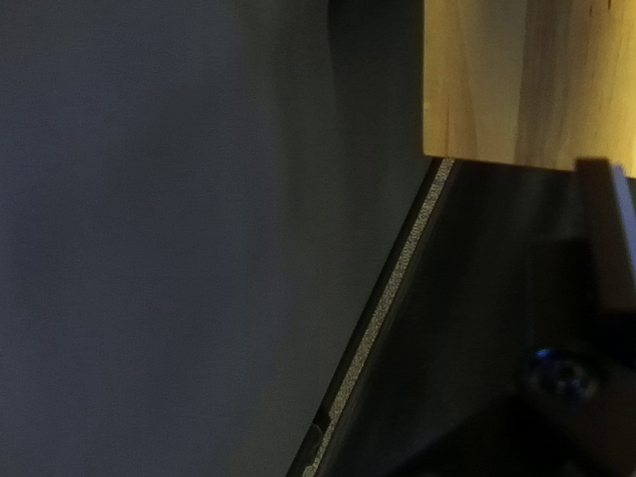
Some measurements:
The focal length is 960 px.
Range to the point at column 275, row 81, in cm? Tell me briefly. The estimated depth of the point at column 275, row 81 from the camera is 57.5 cm.
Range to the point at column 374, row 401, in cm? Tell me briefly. The estimated depth of the point at column 374, row 401 from the camera is 70.3 cm.
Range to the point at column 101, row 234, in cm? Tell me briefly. The estimated depth of the point at column 101, row 234 from the camera is 43.9 cm.
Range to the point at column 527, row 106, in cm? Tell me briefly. The estimated depth of the point at column 527, row 106 from the camera is 51.4 cm.
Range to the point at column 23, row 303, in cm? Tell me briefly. The estimated depth of the point at column 23, row 303 from the camera is 39.8 cm.
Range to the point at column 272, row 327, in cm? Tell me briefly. The estimated depth of the point at column 272, row 327 from the camera is 62.0 cm.
